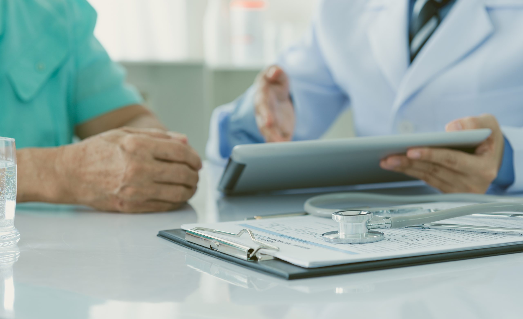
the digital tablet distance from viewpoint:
0.681 meters.
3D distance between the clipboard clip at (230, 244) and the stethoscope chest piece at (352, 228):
0.085 meters.
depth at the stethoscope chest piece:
0.502 meters.
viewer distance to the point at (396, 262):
0.475 meters.
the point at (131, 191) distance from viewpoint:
0.674 meters.
